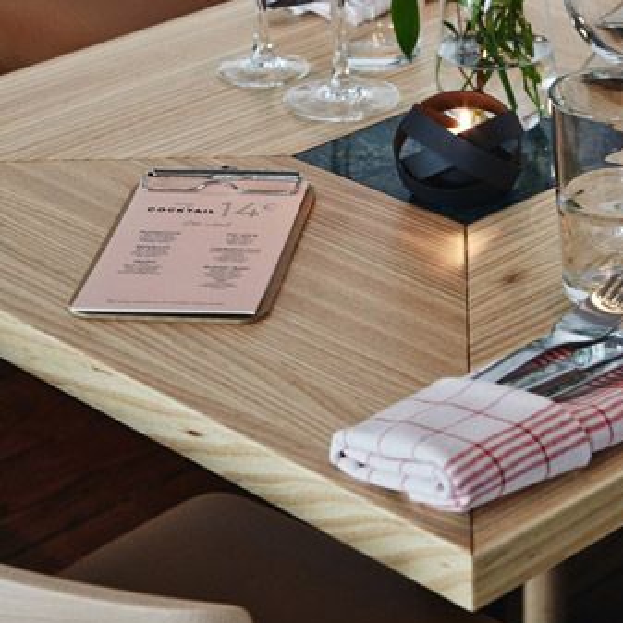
(1) Please report the distance between the lens and the menu card at (198, 246).
Solution: ~1.60 metres.
(2) Say how far the menu card at (198, 246) is from the folded napkin at (516, 429).
Solution: ~0.29 metres.
